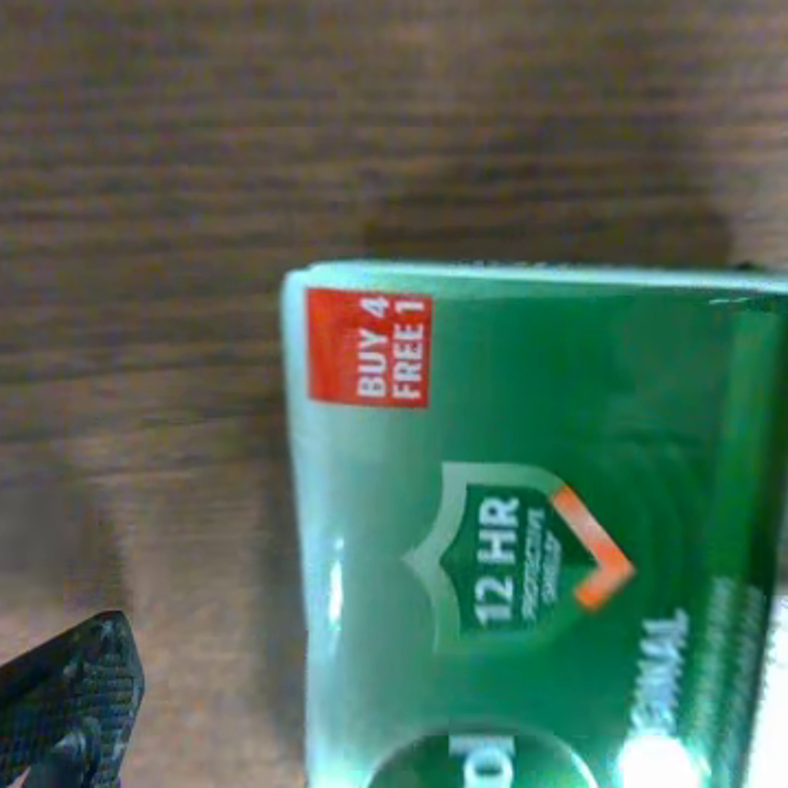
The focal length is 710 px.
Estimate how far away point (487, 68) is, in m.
0.09
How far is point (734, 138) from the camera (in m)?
0.09
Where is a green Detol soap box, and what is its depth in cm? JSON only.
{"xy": [550, 412], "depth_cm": 7.1}
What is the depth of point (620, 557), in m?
0.07
